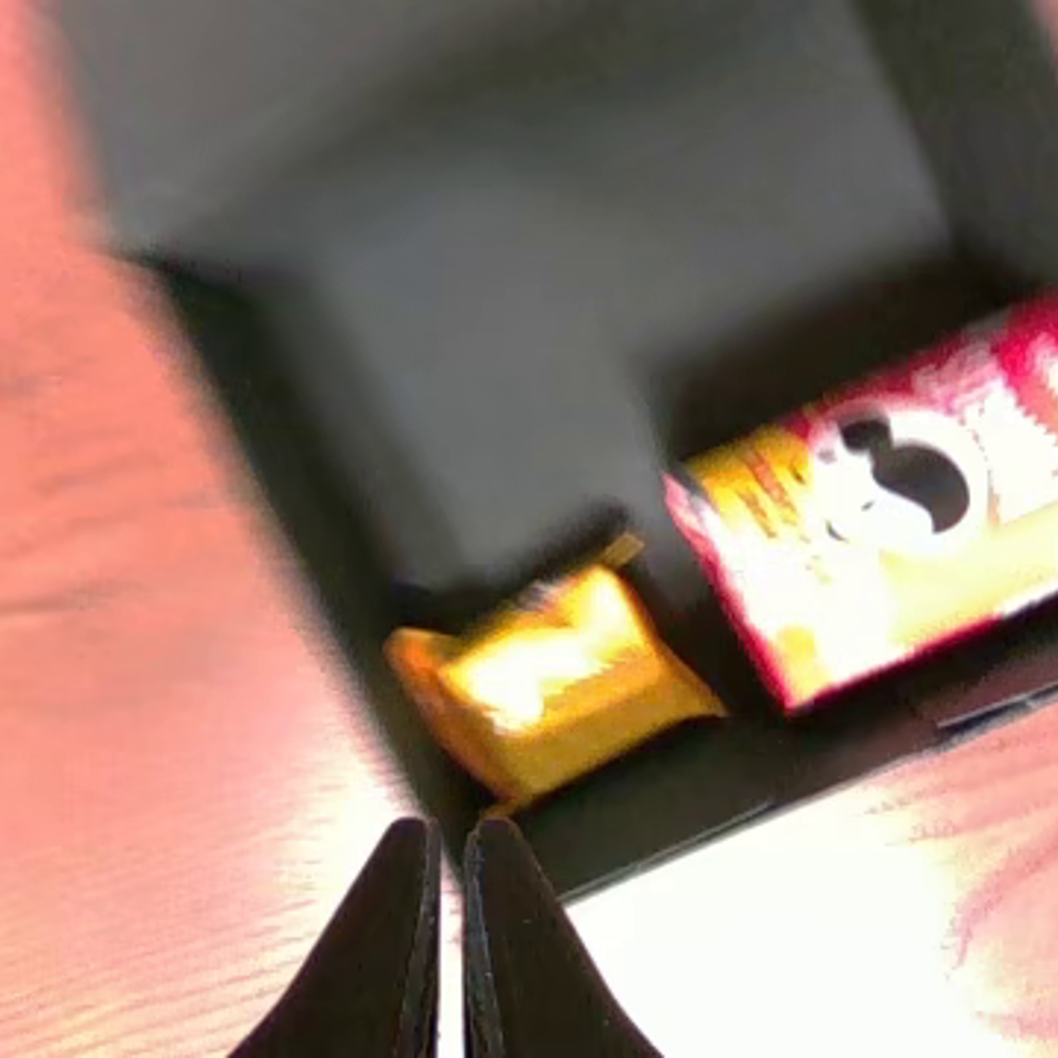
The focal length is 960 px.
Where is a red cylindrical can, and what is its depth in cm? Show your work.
Location: (1003, 468)
Edge pixels: (896, 372), (1004, 613)
Apparent size = √((1004 − 896)² + (613 − 372)²) = 264 px
True size ≈ 6.1 cm
Depth = focal length × true size ÷ apparent size = 960 × 6.1 ÷ 264 = 22.2 cm
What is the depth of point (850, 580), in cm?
21.2
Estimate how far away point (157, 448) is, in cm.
30.1
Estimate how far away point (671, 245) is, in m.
0.275
